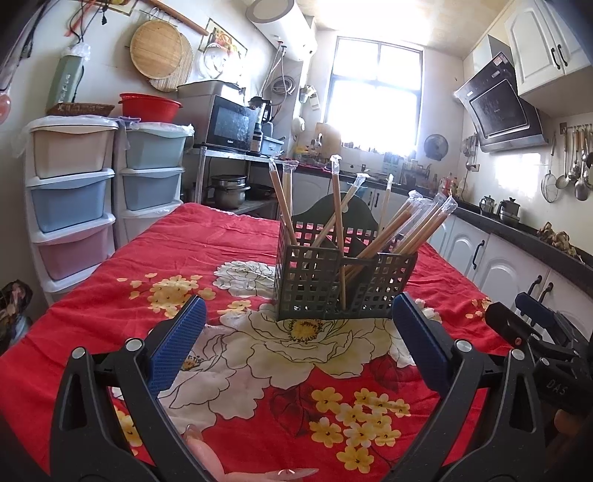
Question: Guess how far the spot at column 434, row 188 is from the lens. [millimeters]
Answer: ~2060 mm

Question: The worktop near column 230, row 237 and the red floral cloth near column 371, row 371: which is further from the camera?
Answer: the worktop

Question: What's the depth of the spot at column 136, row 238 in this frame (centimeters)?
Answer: ~39.2 cm

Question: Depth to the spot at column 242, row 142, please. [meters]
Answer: ~1.213 m

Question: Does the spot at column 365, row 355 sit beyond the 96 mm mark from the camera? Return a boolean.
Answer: true

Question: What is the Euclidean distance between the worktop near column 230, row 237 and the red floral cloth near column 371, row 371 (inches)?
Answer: ~15.5 in

